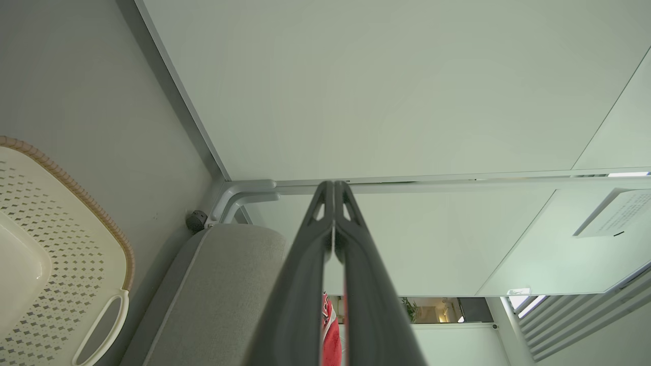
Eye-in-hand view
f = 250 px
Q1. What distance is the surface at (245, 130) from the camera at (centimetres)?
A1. 73.1 centimetres

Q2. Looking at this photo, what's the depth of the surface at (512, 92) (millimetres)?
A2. 605 millimetres

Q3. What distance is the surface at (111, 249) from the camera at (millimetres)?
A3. 381 millimetres

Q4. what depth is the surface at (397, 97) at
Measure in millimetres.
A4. 636 millimetres

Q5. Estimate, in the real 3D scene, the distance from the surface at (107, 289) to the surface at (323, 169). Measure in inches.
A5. 23.4 inches

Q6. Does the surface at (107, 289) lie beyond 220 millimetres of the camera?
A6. yes

